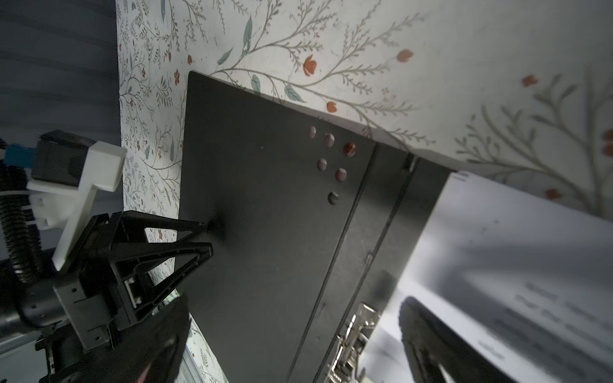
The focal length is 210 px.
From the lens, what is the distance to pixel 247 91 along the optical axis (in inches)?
7.12

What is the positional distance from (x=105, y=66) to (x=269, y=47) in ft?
1.686

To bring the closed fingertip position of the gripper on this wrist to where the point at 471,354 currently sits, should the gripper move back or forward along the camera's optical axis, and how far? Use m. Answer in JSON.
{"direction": "back", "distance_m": 0.030}

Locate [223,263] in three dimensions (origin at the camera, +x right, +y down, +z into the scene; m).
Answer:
(-0.079, 0.079, 0.236)

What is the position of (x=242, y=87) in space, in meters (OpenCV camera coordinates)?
(-0.045, -0.079, 0.184)

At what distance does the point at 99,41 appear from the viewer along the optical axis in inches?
17.35

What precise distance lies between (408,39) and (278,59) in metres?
0.087

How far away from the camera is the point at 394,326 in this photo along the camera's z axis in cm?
12.0

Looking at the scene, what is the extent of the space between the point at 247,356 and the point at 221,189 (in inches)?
6.55

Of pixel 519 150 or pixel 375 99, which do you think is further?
pixel 375 99

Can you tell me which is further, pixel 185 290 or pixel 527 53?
pixel 185 290

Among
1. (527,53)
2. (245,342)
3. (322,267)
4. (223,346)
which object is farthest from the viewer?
(223,346)

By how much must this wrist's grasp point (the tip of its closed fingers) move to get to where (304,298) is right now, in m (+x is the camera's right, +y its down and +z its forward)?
(0.007, 0.029, 0.069)

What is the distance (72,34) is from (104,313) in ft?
1.716

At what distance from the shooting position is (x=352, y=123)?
0.405 ft

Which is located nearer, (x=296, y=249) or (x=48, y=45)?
(x=296, y=249)

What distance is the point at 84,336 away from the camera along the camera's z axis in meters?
0.166

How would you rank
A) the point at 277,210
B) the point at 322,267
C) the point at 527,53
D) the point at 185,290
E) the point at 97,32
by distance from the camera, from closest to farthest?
the point at 527,53
the point at 322,267
the point at 277,210
the point at 185,290
the point at 97,32

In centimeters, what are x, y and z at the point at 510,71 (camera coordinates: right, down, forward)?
(8.2, -4.1, 8.2)

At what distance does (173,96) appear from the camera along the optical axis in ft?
0.913

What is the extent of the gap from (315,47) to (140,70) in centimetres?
35.7

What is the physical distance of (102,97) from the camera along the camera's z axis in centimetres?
47.6

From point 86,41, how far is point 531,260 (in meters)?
0.685

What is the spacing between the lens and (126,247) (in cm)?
17.7

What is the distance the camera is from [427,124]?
3.92 inches

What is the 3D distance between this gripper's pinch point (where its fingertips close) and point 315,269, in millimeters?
60

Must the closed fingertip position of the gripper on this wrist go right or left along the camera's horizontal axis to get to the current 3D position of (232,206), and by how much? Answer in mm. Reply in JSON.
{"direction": "left", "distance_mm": 61}
